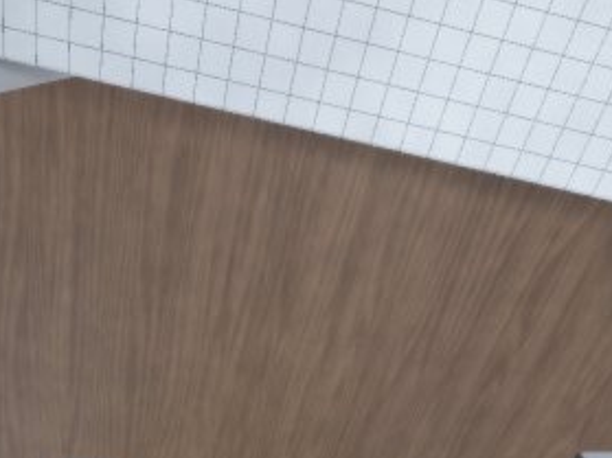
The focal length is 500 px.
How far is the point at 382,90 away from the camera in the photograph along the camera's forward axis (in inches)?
11.18

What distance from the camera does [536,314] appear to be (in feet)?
3.602

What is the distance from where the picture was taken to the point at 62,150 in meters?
0.945

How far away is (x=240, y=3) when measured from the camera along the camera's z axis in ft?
0.875

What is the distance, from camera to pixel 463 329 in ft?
3.635

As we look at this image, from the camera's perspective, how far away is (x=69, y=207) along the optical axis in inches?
38.76

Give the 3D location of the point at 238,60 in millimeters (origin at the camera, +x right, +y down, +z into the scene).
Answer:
(-37, -89, 276)

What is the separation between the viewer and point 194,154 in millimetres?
955

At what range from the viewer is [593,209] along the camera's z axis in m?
1.015

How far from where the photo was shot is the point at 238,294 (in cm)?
106.3
